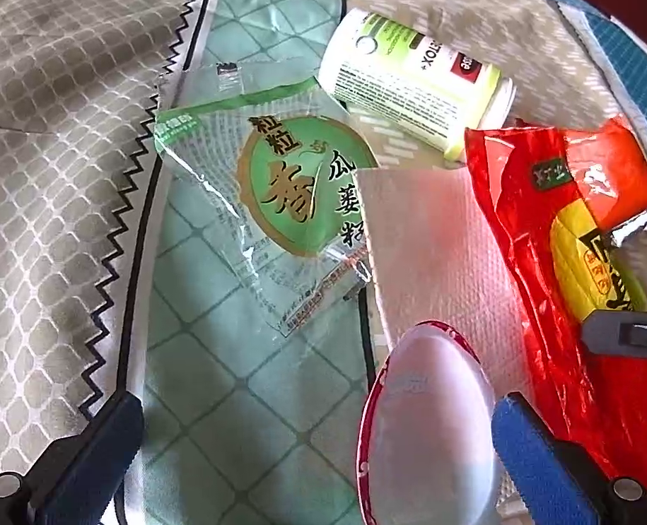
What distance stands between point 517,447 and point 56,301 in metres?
0.140

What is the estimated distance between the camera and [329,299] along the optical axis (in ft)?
0.503

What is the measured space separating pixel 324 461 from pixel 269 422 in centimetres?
2.1

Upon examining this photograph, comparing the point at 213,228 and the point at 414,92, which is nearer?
the point at 213,228

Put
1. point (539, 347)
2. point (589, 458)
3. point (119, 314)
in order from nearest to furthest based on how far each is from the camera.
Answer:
point (589, 458)
point (119, 314)
point (539, 347)

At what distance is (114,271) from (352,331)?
85mm

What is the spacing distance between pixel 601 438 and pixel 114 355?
0.187 meters

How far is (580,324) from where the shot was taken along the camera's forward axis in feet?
0.533

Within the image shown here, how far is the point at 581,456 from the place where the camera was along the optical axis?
0.075 meters

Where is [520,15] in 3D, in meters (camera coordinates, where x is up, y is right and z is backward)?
(0.253, 0.201, -0.359)

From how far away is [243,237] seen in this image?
5.16 inches

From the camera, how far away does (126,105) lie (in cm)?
17.5

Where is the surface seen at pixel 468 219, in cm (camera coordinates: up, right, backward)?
(1.9, 6.1, -17.7)

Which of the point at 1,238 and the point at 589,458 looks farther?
the point at 1,238

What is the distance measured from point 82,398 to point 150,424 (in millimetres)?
22

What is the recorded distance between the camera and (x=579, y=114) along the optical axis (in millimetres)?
300

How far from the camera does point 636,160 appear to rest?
0.183 metres

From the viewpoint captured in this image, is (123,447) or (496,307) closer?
(123,447)

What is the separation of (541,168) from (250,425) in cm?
16.4

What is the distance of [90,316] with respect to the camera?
12.0 cm

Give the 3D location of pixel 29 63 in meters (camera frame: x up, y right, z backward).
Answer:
(0.100, -0.144, -0.163)

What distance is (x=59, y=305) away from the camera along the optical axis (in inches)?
4.69

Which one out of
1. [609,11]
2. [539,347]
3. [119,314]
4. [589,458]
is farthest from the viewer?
[609,11]
